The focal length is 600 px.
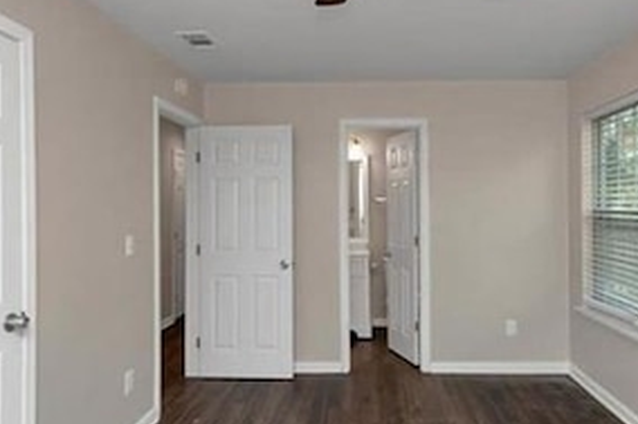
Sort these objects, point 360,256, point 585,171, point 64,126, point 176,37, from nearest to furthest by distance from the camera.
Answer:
point 64,126
point 176,37
point 585,171
point 360,256

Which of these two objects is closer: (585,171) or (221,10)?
(221,10)

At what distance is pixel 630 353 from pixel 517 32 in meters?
2.05

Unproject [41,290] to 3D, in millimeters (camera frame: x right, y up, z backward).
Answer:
(-1136, -323, -2674)

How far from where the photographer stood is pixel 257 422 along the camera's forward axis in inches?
151

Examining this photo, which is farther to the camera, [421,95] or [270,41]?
[421,95]

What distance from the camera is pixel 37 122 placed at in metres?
2.62

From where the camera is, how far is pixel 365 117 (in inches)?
190

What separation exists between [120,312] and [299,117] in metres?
2.20

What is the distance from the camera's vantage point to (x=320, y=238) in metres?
4.92

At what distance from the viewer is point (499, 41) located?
3548mm

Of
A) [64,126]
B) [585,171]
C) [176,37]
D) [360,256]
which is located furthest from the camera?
[360,256]

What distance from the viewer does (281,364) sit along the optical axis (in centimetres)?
478

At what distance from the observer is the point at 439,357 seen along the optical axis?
4.79m

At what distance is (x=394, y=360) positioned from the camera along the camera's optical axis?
17.1 ft

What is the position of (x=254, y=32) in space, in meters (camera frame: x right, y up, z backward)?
(-0.34, 1.03, -3.46)

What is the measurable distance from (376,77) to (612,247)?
7.02ft

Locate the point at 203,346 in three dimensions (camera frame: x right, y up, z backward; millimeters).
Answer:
(-871, -1052, -4888)

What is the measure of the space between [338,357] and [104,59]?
2881 mm

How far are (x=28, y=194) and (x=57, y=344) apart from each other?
693 millimetres

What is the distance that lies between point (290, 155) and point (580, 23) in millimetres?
2378

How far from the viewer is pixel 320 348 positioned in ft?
16.2

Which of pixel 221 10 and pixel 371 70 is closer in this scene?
pixel 221 10
